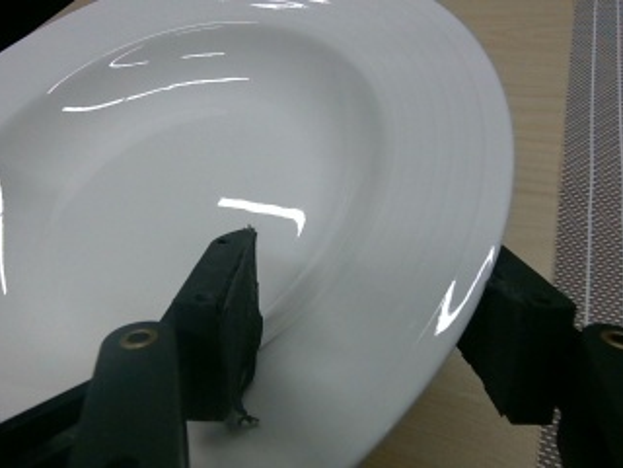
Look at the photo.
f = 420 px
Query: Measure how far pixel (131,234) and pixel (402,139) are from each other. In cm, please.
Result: approximately 10.1 cm
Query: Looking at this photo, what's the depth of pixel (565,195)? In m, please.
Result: approximately 0.193 m
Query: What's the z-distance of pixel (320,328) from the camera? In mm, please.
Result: approximately 79 mm
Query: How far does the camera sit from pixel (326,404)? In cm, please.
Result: approximately 7.1 cm
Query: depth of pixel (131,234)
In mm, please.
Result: approximately 148 mm
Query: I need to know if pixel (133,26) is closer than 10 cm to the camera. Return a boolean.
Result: false
